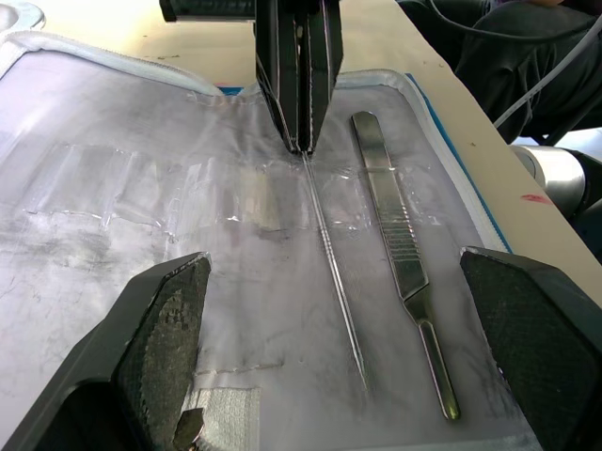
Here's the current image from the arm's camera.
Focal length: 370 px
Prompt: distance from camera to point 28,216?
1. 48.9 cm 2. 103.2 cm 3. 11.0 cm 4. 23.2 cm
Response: 3

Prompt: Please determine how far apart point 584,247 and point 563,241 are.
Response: 0.6 cm

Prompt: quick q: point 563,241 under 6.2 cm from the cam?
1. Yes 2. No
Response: 2

